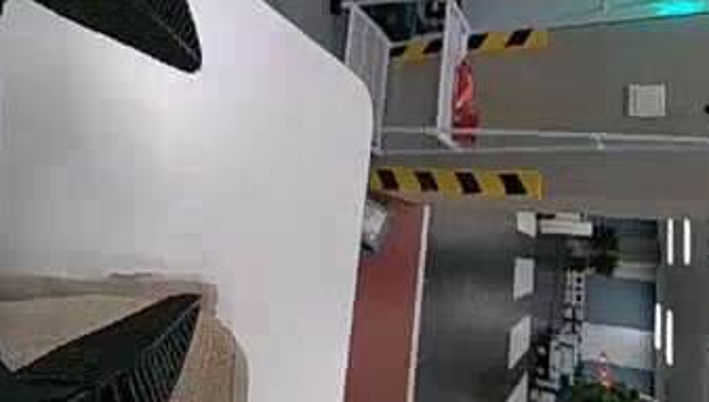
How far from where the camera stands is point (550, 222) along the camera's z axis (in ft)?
27.543

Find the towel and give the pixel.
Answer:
(217, 382)

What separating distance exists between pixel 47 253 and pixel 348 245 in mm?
252

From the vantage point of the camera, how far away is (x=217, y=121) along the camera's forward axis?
0.278m

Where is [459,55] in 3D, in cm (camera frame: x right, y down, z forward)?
(42.8, -59.1, 180.7)

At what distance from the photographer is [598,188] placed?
1.681 metres

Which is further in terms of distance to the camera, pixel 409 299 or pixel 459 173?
pixel 409 299

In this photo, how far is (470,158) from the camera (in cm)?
191.0

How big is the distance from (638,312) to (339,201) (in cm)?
1482.4

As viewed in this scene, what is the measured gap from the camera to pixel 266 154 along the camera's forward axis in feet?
1.038

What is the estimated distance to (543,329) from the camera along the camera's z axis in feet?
31.060

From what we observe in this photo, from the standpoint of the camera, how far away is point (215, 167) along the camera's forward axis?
27.9 cm

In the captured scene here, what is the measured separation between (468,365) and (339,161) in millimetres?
4161

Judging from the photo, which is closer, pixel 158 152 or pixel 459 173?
pixel 158 152

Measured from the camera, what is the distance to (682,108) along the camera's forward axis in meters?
1.567

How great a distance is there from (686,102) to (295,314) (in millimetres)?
1795

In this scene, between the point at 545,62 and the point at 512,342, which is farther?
the point at 512,342

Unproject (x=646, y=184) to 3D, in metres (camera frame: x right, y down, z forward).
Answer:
(1.065, -0.061, 1.594)
